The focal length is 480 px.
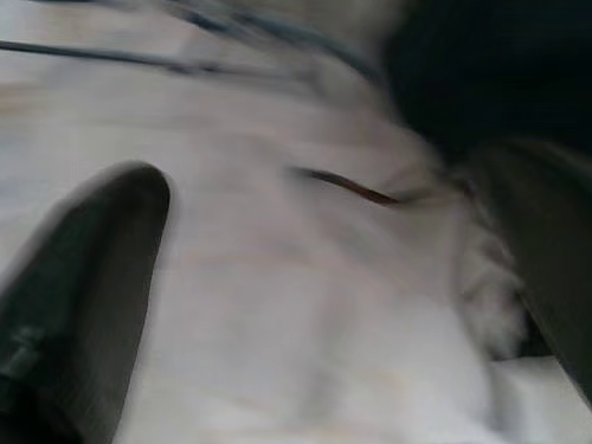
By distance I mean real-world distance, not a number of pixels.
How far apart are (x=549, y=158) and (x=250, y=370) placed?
0.814 meters

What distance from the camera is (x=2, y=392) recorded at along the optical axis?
0.193ft

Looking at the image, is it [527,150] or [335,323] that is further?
[335,323]

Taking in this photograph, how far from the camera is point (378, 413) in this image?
854 mm

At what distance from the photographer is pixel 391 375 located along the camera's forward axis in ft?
2.926

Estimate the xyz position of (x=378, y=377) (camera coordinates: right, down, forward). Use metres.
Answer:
(0.147, 0.278, 0.885)

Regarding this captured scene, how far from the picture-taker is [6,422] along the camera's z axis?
5.7 centimetres

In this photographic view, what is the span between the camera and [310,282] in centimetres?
94.4

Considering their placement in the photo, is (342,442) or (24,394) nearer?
(24,394)

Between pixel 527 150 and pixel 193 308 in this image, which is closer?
pixel 527 150

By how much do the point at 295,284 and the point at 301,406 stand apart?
0.715ft

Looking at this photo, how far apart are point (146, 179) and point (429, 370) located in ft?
2.983

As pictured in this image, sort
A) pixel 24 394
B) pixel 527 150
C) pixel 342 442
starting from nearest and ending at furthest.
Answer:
pixel 24 394
pixel 527 150
pixel 342 442

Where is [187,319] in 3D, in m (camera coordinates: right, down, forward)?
(-0.194, 0.173, 0.857)

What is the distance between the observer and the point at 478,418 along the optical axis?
0.889 m

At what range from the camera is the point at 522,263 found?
90 millimetres

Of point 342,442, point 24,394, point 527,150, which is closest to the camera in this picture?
point 24,394

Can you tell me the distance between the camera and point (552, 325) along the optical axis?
0.082 meters

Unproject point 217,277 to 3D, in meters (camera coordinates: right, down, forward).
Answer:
(-0.149, 0.104, 0.901)

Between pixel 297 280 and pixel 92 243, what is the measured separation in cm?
87.9

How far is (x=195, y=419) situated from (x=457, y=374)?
0.484 m

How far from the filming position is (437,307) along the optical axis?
988 mm

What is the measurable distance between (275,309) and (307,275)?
0.098m
